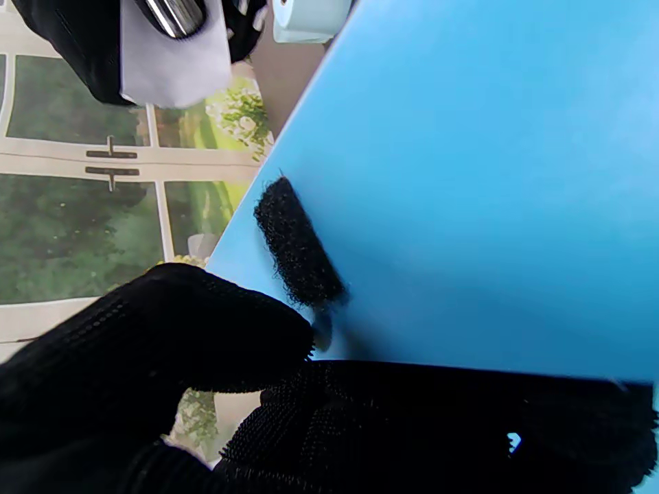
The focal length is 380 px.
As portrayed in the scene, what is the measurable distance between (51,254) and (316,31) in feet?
1.37

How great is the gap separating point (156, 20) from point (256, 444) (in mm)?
145

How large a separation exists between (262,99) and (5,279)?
21.19 inches

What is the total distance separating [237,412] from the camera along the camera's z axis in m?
0.46

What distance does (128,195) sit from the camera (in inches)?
22.36

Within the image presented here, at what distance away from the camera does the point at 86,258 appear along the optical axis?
0.48m

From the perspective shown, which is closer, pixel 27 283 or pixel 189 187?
pixel 27 283

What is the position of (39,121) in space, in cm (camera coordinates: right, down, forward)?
(-44.4, -19.2, 58.7)

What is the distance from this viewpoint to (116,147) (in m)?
0.62

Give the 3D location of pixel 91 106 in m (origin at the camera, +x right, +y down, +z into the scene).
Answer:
(-0.403, -0.237, 0.651)

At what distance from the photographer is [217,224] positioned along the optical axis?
1.977ft

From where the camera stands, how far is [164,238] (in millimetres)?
545

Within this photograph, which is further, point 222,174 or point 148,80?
point 222,174

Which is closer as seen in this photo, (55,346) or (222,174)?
(55,346)

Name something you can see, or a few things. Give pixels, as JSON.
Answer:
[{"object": "blue wall", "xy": [524, 171]}]

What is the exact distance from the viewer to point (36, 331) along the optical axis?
41.9cm

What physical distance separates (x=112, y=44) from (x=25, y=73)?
669 millimetres

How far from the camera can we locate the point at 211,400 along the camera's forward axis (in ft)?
1.47
